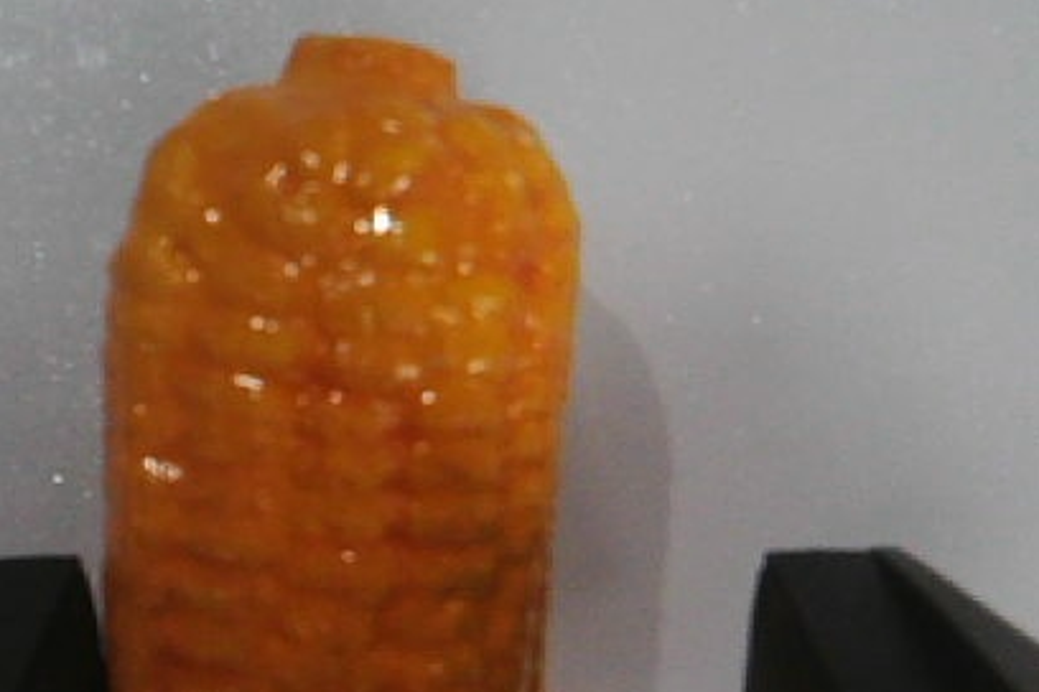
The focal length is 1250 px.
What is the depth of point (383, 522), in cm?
10.5
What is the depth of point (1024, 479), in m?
0.146
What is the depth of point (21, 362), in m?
0.153
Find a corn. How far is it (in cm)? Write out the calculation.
Pixel: (337, 357)
Opposite edges: (108, 487), (551, 510)
Apparent size = √((551 - 108)² + (510 - 487)²) = 444 px
Physical size ≈ 3.9 cm
Distance = focal length × physical size / apparent size = 1250 × 3.9 / 444 = 11.0 cm
